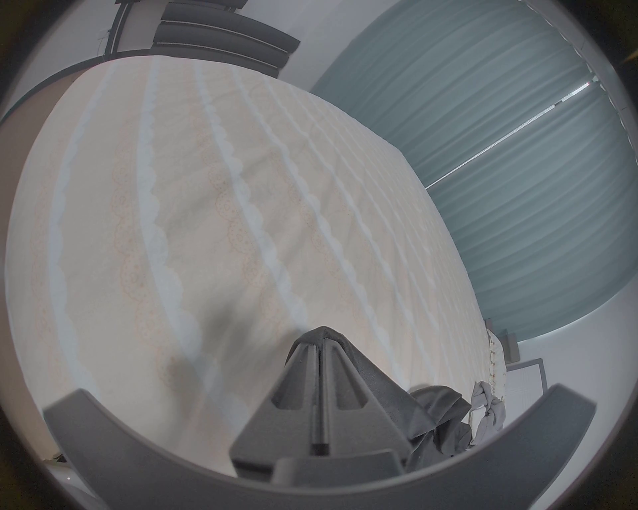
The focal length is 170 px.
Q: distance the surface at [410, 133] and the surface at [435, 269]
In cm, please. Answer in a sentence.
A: The straight-line distance between the surface at [410, 133] and the surface at [435, 269] is 130.4cm.
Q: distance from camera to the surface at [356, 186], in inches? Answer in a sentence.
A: The distance between the lens and the surface at [356, 186] is 11.0in.
